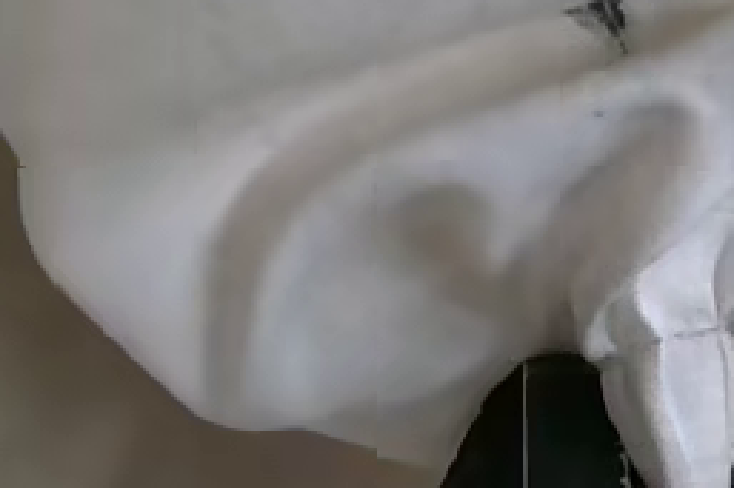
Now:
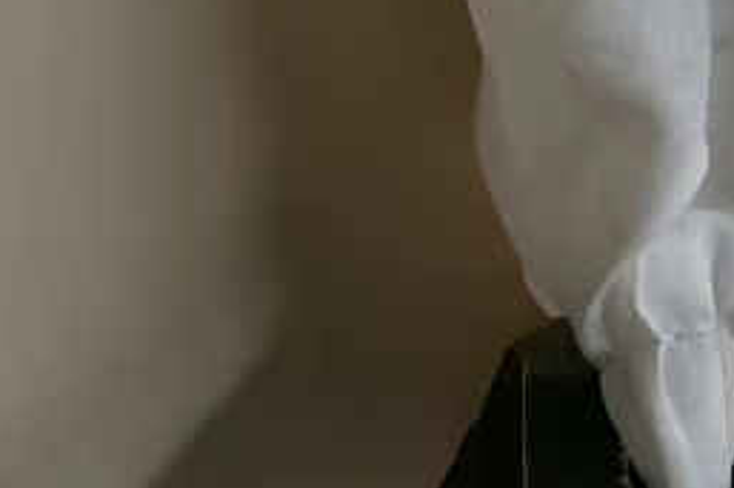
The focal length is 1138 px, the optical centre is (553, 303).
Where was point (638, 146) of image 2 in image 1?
moved
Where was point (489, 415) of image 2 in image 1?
on the gripper
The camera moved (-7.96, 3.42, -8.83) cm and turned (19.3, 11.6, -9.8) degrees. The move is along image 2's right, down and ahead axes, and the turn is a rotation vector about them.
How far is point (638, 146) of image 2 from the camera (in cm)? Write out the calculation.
In image 1: it moved, so can't triangulate
Estimated depth ≈ 6.2 cm
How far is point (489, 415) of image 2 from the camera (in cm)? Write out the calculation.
In image 1: it moves with the camera, so can't triangulate
Estimated depth ≈ 7.3 cm
